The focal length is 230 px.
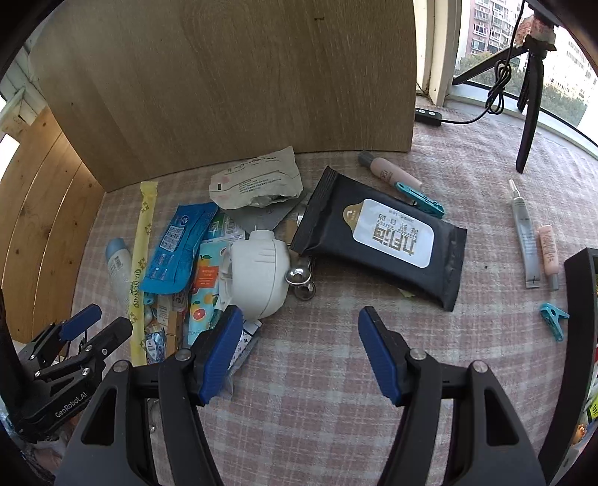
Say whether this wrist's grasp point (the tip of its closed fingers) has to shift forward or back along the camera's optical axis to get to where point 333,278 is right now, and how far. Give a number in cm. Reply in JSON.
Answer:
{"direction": "forward", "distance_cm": 8.8}

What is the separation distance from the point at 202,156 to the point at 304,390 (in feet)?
1.038

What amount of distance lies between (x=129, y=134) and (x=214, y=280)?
0.283 m

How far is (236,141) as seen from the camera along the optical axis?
0.849 ft

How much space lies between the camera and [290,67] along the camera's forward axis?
0.170 metres

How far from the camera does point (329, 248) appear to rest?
0.191m

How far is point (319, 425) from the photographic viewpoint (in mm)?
168

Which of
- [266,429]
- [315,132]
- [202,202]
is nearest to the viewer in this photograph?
[266,429]

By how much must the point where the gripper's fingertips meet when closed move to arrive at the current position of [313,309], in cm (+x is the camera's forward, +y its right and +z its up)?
(8.2, 1.1, -2.0)

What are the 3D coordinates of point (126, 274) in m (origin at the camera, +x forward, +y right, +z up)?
(0.249, -0.240, -0.033)

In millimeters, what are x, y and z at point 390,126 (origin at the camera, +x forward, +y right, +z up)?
(208, 98, 134)

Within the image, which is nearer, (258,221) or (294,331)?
(294,331)

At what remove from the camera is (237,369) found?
201mm

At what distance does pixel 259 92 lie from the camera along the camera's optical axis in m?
0.198

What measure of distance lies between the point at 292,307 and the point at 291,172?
0.142m

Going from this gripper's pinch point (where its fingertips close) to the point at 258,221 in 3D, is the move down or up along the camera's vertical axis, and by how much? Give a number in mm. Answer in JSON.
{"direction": "up", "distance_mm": 68}

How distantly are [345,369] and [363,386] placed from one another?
2.4 cm

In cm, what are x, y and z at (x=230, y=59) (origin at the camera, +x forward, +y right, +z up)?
(16.5, -7.2, 19.5)

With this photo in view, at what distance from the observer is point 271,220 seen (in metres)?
0.237

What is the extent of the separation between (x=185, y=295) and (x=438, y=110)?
0.445 metres

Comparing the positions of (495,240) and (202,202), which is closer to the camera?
(495,240)

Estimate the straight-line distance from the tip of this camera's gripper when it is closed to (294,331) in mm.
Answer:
88

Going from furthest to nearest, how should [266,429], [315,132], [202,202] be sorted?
[202,202], [315,132], [266,429]

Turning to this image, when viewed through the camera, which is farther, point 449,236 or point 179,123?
point 179,123

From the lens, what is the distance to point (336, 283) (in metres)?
0.215

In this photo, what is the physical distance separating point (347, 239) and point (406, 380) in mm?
138

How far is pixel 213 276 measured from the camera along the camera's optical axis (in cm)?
23.0
